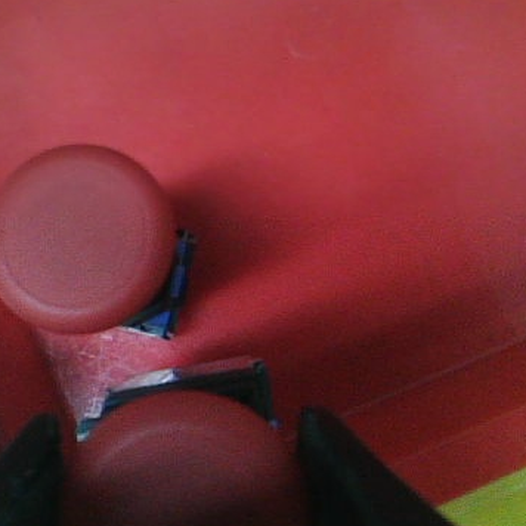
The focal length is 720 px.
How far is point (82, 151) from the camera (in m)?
0.137
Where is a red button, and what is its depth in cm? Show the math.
Position in the image: (79, 225)
Opposite edges: (79, 147), (79, 331)
Size in pixels = 331 - 147 = 184 px
True size ≈ 3.5 cm
Depth = focal length * true size / size in pixels = 720 * 3.5 / 184 = 13.7 cm
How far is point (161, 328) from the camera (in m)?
0.197
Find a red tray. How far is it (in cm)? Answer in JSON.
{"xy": [396, 132], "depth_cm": 20.8}
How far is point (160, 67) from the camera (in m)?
0.215
